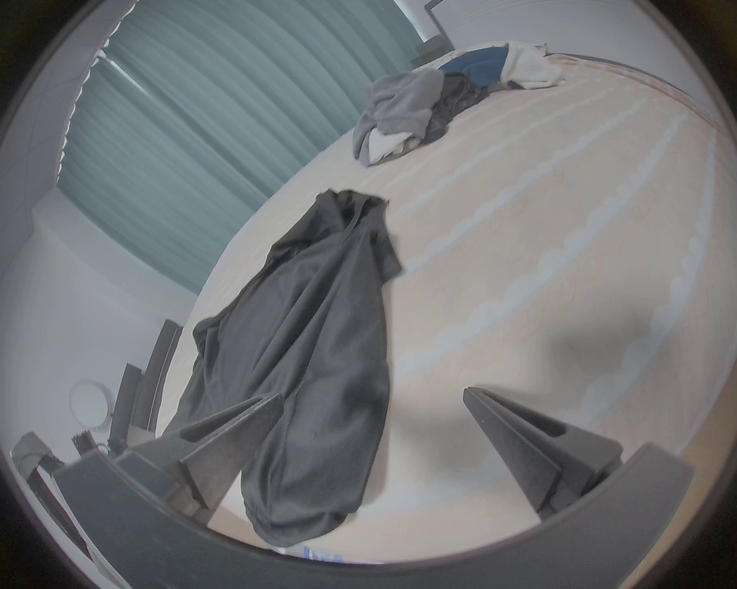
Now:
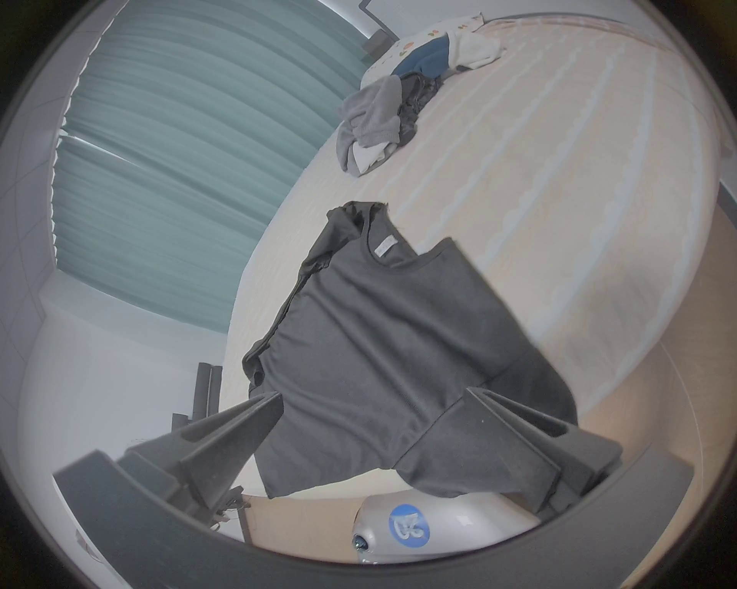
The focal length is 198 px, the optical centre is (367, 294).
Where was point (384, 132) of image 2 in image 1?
[409, 121]
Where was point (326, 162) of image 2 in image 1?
[342, 146]
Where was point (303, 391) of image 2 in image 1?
[234, 396]
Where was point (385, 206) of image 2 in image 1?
[384, 203]
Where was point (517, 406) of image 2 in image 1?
on the gripper
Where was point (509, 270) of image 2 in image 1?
[531, 337]
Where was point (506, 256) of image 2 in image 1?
[531, 314]
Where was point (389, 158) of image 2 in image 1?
[408, 153]
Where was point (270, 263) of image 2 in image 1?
[254, 237]
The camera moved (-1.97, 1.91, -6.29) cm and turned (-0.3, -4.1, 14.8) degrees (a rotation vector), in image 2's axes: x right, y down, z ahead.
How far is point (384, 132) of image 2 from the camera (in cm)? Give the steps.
Same point in image 1: (409, 121)
Lens distortion: too large to triangulate
Depth ≈ 30.6 cm
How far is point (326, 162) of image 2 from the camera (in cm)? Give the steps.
Same point in image 1: (342, 146)
Lens distortion: too large to triangulate
Depth ≈ 73.2 cm
